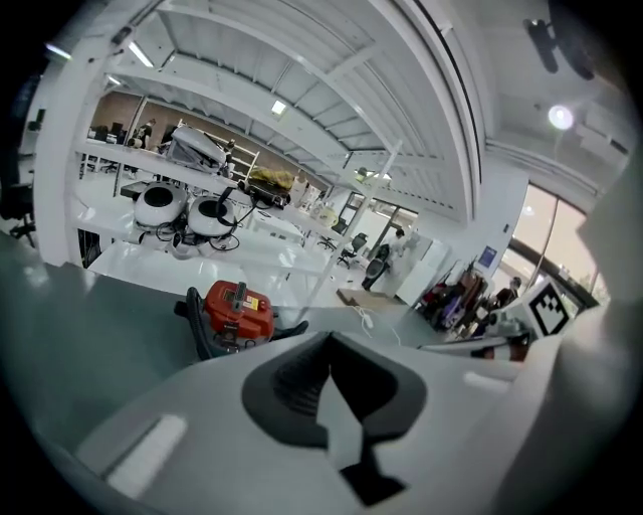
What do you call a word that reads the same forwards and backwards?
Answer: It is called a palindrome.
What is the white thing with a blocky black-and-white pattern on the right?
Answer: It looks like a printed square fiducial marker, the kind cameras use for tracking.
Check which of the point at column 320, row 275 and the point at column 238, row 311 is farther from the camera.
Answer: The point at column 320, row 275
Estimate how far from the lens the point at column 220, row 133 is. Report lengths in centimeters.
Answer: Approximately 333 cm
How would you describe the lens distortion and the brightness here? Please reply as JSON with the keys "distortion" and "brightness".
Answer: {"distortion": "strong fisheye curve with dark corners", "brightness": "bright overall"}
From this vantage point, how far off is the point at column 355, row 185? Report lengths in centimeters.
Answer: Approximately 104 cm
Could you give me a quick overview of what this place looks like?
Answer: It is a bright, white workshop or lab-like space with a ribbed ceiling and beams, seen through a wide fisheye lens. Shelves or benches hold rounded white and black equipment, with office chairs and a few people farther back. A dark gripper is in the foreground, and large windows are on the right.
